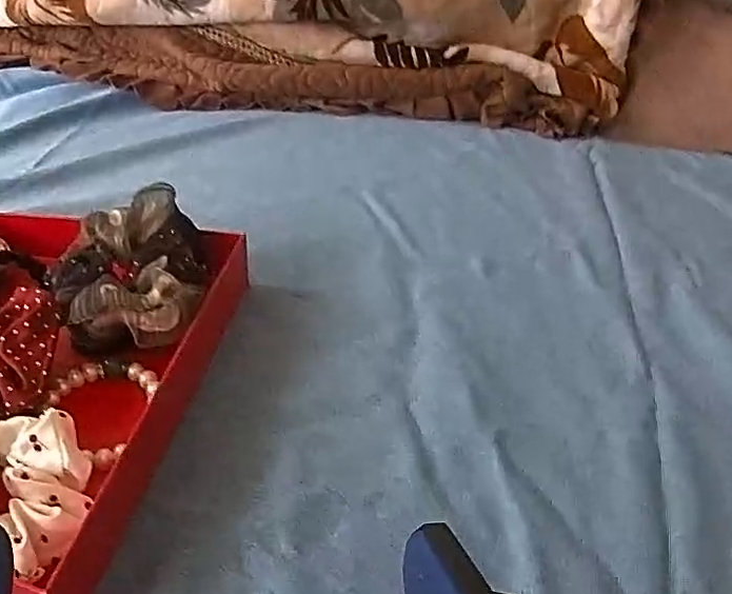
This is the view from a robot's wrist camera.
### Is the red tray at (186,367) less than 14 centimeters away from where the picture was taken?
No

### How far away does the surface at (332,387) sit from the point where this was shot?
Around 32.4 centimeters

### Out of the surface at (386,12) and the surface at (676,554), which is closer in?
The surface at (676,554)

